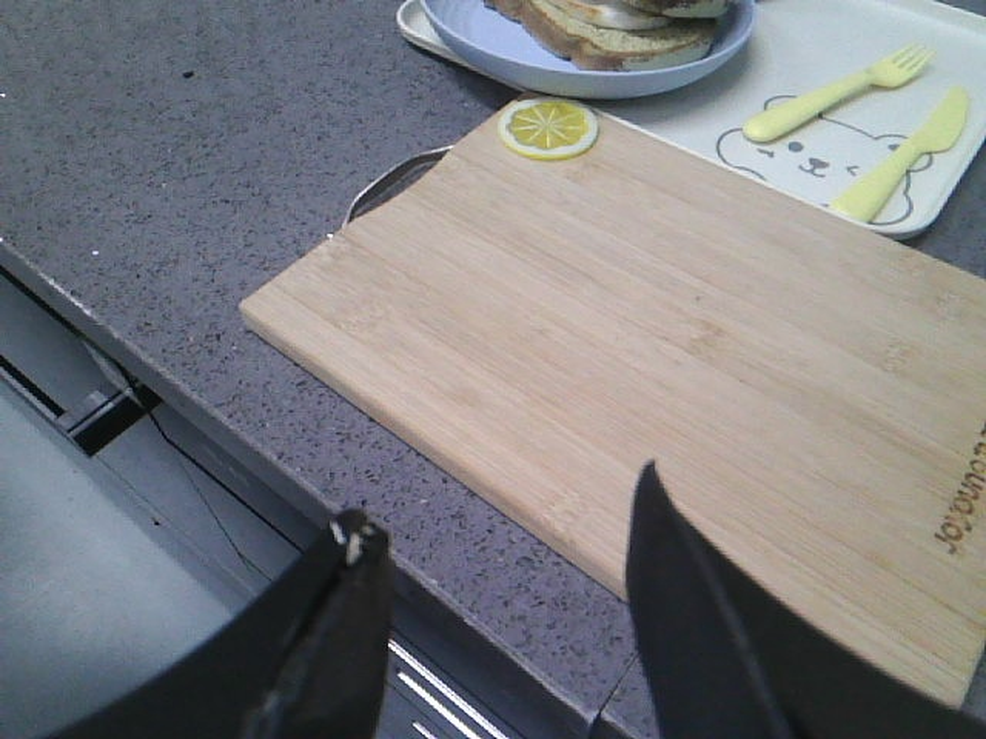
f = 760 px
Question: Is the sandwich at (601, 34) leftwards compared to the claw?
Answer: No.

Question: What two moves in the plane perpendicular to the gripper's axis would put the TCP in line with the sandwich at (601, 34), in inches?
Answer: right 2.6; up 3.5

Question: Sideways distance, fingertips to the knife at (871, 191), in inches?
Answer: right 8.2

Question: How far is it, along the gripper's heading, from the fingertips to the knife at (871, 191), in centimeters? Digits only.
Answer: 33.4

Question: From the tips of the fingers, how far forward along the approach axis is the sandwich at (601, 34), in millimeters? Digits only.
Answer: 423

